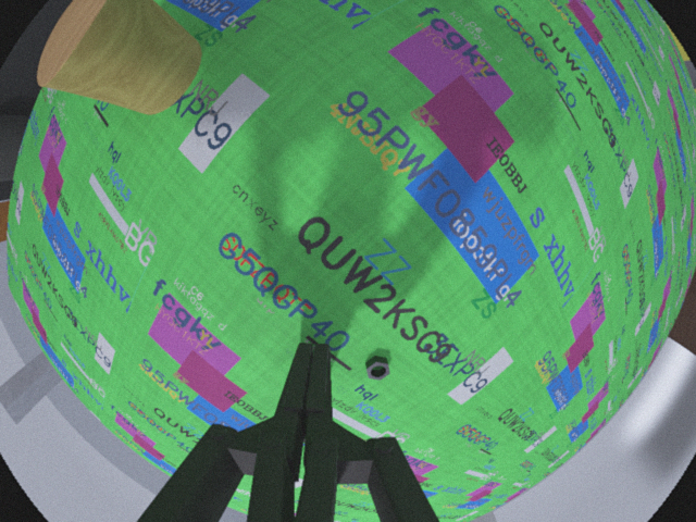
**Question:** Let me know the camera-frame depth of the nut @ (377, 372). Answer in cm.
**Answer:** Around 10.2 cm.

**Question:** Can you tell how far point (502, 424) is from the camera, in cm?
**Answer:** 12.6 cm.

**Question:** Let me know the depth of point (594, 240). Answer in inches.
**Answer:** It's about 3.6 in away.

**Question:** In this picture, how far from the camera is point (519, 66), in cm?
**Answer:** It's 6.8 cm away.

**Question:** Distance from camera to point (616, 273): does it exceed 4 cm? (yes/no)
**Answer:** yes

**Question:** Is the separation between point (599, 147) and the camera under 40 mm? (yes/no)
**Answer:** no

